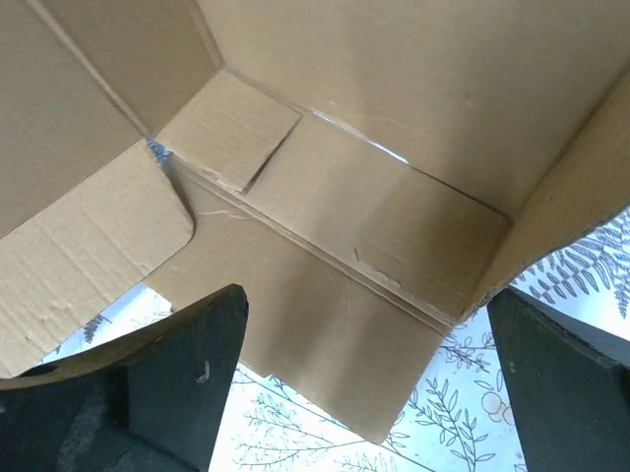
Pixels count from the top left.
### In a straight line, how far is the box seen at (540, 105) from the fingertips?
It's 8.3cm.

